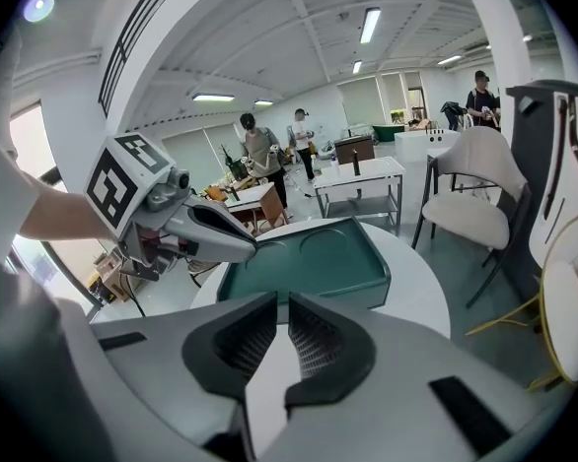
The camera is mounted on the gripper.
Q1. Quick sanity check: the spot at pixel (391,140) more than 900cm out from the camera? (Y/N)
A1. N

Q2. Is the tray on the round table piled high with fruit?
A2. No, it isn't.

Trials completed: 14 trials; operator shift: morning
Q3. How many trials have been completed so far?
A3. 14 trials

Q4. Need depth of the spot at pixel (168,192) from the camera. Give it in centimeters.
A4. Roughly 12.3cm from the viewpoint.

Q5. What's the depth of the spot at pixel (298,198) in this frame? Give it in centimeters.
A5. Around 290.8cm.

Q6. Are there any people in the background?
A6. Yes, there are.

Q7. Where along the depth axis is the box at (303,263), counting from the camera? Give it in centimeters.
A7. It's 22.4cm away.

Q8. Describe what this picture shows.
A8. A wide-angle view past dark gripper jaws shows a green tray on a round white table, with another gripper bearing a black-and-white marker at left, and people, chairs and desks in a bright workspace behind.

